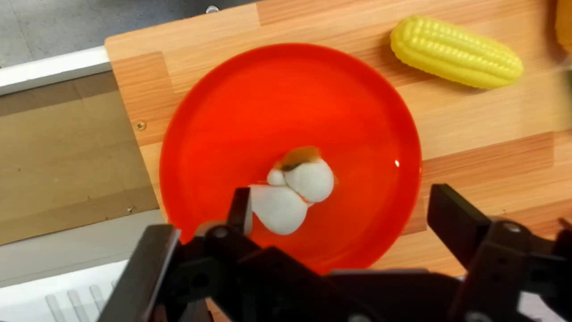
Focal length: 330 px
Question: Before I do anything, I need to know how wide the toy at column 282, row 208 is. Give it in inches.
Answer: Somewhere near 1.6 in.

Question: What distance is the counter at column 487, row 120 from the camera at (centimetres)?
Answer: Somewhere near 26.4 cm.

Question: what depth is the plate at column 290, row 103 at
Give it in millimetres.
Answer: 252 mm, roughly.

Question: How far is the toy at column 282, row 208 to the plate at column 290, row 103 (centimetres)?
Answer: About 8.0 cm.

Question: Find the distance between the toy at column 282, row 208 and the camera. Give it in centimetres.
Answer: Maybe 23.8 cm.

